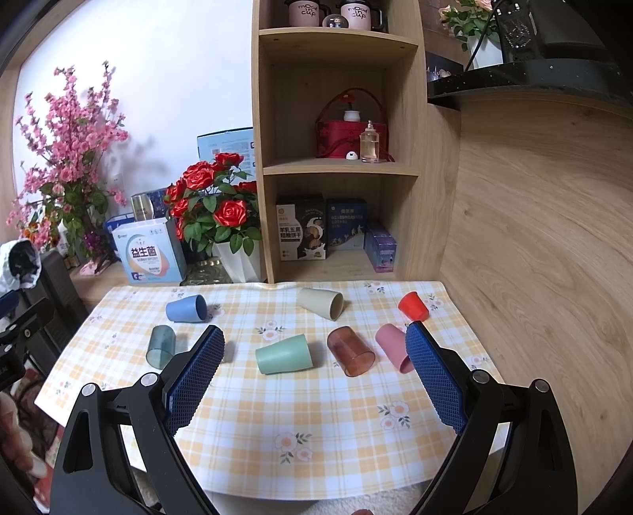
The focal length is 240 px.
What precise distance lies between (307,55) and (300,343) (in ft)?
2.64

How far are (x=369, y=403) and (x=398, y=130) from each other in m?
0.74

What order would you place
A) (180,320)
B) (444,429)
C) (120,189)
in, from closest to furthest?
(444,429), (180,320), (120,189)

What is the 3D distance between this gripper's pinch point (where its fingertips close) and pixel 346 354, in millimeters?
341

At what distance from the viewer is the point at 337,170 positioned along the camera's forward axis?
569 millimetres

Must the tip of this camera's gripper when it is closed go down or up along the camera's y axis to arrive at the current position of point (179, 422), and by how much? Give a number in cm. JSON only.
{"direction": "down", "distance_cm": 1.9}

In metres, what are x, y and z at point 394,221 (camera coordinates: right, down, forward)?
(0.281, -0.144, 0.798)

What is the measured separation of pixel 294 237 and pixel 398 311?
448 millimetres

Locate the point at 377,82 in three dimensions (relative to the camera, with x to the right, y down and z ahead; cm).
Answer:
(24.5, -68.4, 71.6)

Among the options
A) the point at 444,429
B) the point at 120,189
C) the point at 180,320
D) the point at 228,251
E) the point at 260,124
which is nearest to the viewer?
the point at 444,429

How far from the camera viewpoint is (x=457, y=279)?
62.2 centimetres

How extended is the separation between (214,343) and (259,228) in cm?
56.3

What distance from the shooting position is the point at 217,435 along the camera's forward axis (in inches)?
12.91

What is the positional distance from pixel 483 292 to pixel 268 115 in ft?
2.50

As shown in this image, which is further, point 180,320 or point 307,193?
point 307,193

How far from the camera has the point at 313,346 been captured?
1.740 feet

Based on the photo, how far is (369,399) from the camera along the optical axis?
1.320 ft

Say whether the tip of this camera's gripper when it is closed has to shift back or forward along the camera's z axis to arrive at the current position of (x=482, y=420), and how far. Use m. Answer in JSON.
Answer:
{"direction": "back", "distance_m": 0.082}

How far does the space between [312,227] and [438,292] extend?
0.48 meters

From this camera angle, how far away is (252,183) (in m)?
0.67

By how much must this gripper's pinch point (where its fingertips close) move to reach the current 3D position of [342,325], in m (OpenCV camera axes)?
(0.073, 0.116, 0.460)

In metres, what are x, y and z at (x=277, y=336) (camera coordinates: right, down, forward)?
(-0.084, 0.172, 0.558)

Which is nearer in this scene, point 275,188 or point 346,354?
point 346,354

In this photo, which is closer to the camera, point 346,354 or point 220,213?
point 346,354

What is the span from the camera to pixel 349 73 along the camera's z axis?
2.303 feet

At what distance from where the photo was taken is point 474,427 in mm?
46

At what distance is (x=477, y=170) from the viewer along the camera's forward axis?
0.48 meters
